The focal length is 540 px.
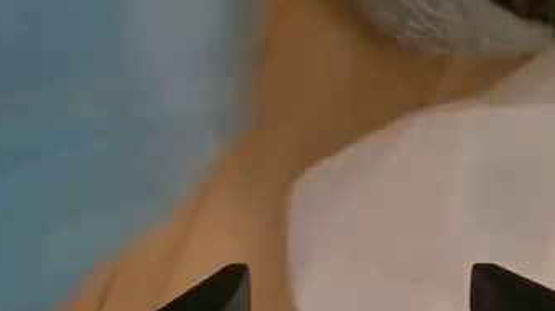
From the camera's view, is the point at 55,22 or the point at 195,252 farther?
the point at 195,252

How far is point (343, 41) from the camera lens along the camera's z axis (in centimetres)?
20.4

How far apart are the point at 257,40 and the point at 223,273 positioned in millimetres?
116

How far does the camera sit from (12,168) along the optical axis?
0.18 meters

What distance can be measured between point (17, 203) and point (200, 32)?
0.281 feet

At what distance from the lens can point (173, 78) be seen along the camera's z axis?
19.0cm

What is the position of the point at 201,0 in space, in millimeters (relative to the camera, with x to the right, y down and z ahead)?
(-25, -52, 187)

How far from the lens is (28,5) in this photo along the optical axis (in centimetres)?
17.1

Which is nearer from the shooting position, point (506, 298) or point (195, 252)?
point (506, 298)

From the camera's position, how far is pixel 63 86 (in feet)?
0.59

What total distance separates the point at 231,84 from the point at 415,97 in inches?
2.96

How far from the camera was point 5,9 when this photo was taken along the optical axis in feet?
0.56

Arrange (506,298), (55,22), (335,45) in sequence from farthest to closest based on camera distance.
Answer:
1. (335,45)
2. (55,22)
3. (506,298)

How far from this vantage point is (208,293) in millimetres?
88

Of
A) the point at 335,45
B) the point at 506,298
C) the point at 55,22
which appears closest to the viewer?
the point at 506,298

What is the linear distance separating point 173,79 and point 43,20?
0.04m

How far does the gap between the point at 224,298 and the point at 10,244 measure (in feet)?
0.44

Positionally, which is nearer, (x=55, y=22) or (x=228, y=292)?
(x=228, y=292)

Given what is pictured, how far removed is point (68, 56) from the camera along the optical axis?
17.8 cm

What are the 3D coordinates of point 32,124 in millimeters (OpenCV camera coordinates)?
(-80, -10, 179)

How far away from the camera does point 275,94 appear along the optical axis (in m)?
0.20

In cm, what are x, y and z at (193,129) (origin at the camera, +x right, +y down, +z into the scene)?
(-3.0, -0.9, 19.8)

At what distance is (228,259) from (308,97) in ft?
0.24
